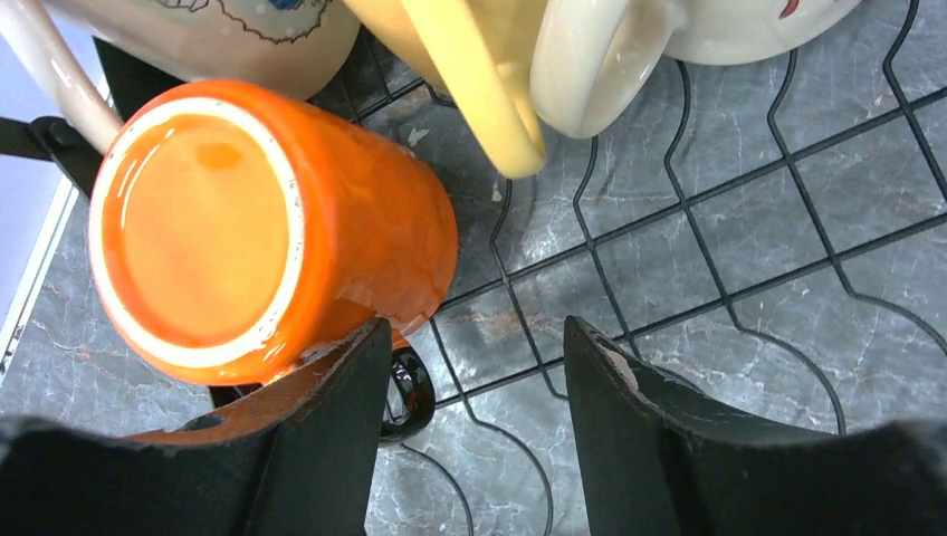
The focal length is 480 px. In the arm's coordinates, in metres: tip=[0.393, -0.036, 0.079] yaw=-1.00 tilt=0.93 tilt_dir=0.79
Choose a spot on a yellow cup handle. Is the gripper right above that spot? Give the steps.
Yellow cup handle: at (469, 89)
Spot straight below the gripper: (518, 314)
Offset right in the picture ≈ 0.007 m (measured parallel to the ground, though from here the point appears left of the landing spot)
Offset up in the picture ≈ 0.063 m
Picture right, in the arm's axes = (cos(yaw), sin(yaw)) = (cos(-1.00), sin(-1.00)) = (0.540, -0.841)
Picture up, in the arm's axes = (-sin(yaw), cos(yaw)) = (0.841, 0.540)
Move = offset right · picture right + offset up · picture up = 0.007 · (0.540, -0.841) + 0.063 · (0.841, 0.540) = (0.057, 0.028) m
Target = tip + move = (0.393, -0.036) + (0.057, 0.028) = (0.450, -0.008) m
Length of the move = √(0.057² + 0.028²) = 0.064 m
Lined up (within 0.02 m)? 0.064 ≥ 0.02, so no
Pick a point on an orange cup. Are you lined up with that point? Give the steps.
Orange cup: at (257, 223)
Spot straight below the gripper: (518, 314)
Offset right in the picture ≈ -0.042 m
Offset up in the picture ≈ 0.029 m
Picture right, in the arm's axes = (cos(yaw), sin(yaw)) = (cos(-1.00), sin(-1.00)) = (0.540, -0.841)
Picture up, in the arm's axes = (-sin(yaw), cos(yaw)) = (0.841, 0.540)
Move = offset right · picture right + offset up · picture up = -0.042 · (0.540, -0.841) + 0.029 · (0.841, 0.540) = (0.002, 0.051) m
Target = tip + move = (0.393, -0.036) + (0.002, 0.051) = (0.395, 0.015) m
Length of the move = √(0.002² + 0.051²) = 0.051 m
Lined up (within 0.02 m)? 0.051 ≥ 0.02, so no
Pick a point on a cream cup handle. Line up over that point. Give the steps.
Cream cup handle: at (592, 67)
Spot straight below the gripper: (518, 314)
Offset right in the picture ≈ 0.038 m
Offset up in the picture ≈ 0.065 m
Picture right, in the arm's axes = (cos(yaw), sin(yaw)) = (cos(-1.00), sin(-1.00)) = (0.540, -0.841)
Picture up, in the arm's axes = (-sin(yaw), cos(yaw)) = (0.841, 0.540)
Move = offset right · picture right + offset up · picture up = 0.038 · (0.540, -0.841) + 0.065 · (0.841, 0.540) = (0.075, 0.003) m
Target = tip + move = (0.393, -0.036) + (0.075, 0.003) = (0.468, -0.033) m
Length of the move = √(0.075² + 0.003²) = 0.075 m
Lined up already (within 0.02 m)? 0.075 ≥ 0.02, so no
